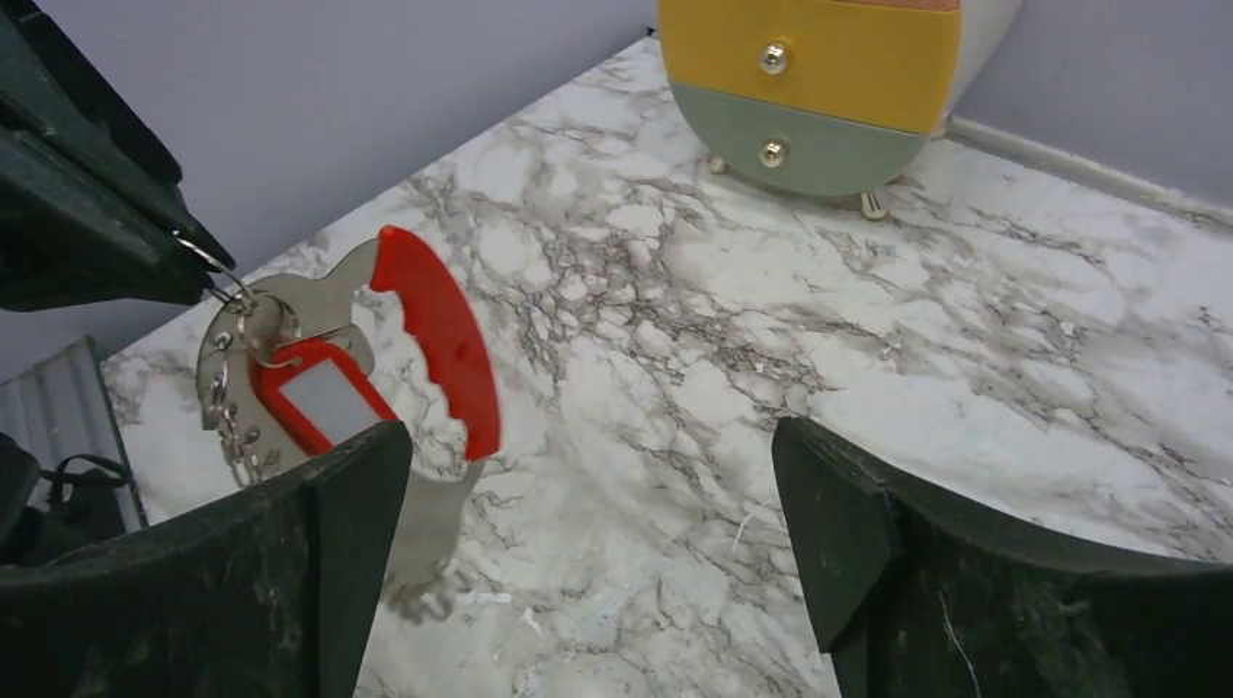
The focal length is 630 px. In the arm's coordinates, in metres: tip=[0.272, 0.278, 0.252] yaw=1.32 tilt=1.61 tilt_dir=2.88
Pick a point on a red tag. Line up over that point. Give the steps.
Red tag: at (319, 396)
Going straight down, the gripper lands at: (688, 689)
Offset right in the image ≈ -0.065 m
Offset up in the image ≈ 0.009 m
Image right, in the arm's axes = (cos(yaw), sin(yaw)) = (cos(1.32), sin(1.32)) = (0.248, 0.969)
Image up, in the arm's axes = (-sin(yaw), cos(yaw)) = (-0.969, 0.248)
Move = offset right * image right + offset up * image up = -0.065 * (0.248, 0.969) + 0.009 * (-0.969, 0.248) = (-0.025, -0.061) m
Target = tip + move = (0.272, 0.278) + (-0.025, -0.061) = (0.247, 0.217) m
Distance to move = sqrt((-0.025)^2 + (-0.061)^2) = 0.066 m
Lined up already (within 0.02 m)? 0.066 >= 0.02, so no
